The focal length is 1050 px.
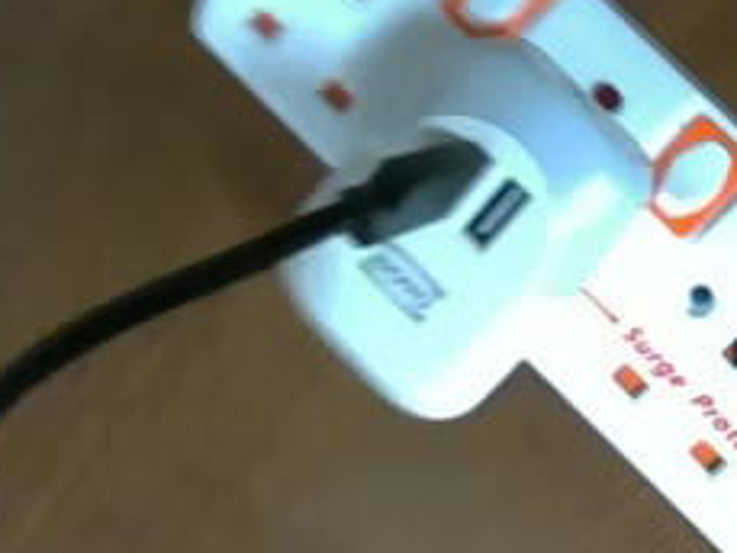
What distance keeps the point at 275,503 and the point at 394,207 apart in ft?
0.431

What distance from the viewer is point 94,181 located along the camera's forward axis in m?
0.294

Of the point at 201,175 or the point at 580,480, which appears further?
the point at 201,175

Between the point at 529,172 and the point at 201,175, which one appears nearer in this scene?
the point at 529,172

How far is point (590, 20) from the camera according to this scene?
0.207m

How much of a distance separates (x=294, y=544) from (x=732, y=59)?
0.169 metres

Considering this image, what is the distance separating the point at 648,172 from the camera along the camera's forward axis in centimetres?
18.7

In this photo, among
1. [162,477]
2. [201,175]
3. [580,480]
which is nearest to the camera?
[580,480]

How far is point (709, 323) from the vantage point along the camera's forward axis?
20.4 cm

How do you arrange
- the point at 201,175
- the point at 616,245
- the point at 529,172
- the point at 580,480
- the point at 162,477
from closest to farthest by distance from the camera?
the point at 529,172
the point at 616,245
the point at 580,480
the point at 201,175
the point at 162,477

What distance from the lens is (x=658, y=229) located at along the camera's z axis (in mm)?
204

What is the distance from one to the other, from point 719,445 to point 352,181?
9.2 cm

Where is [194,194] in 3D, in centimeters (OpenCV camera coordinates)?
(-4.3, -2.1, 28.2)

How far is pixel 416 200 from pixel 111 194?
0.439ft

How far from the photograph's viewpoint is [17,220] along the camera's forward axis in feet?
1.006

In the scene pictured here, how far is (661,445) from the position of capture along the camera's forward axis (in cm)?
21.4

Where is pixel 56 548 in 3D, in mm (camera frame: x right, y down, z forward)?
(-87, 78, 321)

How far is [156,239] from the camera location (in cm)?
29.0

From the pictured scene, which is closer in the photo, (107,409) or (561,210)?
(561,210)

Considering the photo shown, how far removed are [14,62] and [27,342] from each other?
77mm

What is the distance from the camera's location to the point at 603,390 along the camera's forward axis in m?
0.217

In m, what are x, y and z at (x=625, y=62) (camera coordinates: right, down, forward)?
(0.052, -0.043, 0.205)

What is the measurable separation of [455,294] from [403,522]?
101mm
